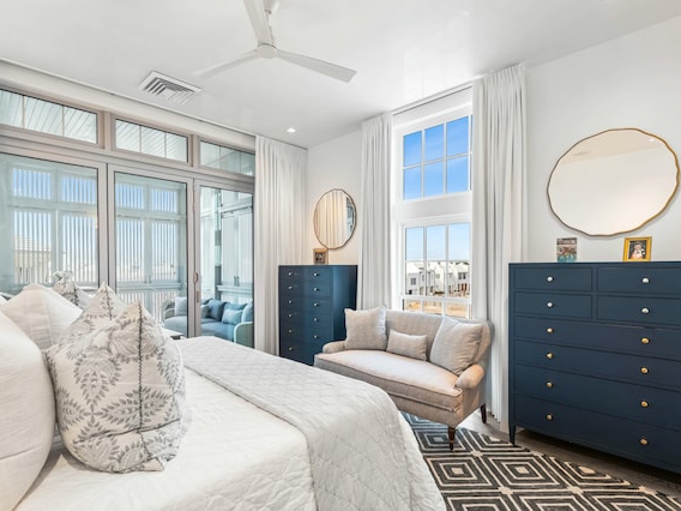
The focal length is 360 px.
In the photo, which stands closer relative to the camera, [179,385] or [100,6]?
[179,385]

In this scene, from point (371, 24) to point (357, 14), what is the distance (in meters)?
0.13

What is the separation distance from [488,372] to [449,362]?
543 mm

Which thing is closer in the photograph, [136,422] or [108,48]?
[136,422]

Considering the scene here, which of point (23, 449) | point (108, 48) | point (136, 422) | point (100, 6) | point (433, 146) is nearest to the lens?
point (23, 449)

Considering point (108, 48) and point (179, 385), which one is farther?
point (108, 48)

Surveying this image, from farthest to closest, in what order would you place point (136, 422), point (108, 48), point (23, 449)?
1. point (108, 48)
2. point (136, 422)
3. point (23, 449)

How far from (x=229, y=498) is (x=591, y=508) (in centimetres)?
196

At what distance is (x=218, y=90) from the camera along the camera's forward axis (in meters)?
3.26

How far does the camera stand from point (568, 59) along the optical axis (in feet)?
9.09

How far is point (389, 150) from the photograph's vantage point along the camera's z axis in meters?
3.83

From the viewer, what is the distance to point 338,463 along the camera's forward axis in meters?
1.27

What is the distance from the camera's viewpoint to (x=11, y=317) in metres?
1.23

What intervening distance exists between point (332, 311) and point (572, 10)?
306 cm

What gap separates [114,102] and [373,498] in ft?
12.4

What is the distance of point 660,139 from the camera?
239cm

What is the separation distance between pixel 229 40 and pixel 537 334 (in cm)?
293

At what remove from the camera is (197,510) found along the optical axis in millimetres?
919

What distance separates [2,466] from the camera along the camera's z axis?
2.68ft

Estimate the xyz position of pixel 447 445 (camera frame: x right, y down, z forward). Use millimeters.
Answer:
(756, 1340, 2563)

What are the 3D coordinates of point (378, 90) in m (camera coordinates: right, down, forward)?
(0.34, -1.49, 3.29)

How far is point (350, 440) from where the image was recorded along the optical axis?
135 centimetres

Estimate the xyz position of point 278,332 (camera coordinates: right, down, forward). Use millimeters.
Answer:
(-765, 958, 4497)
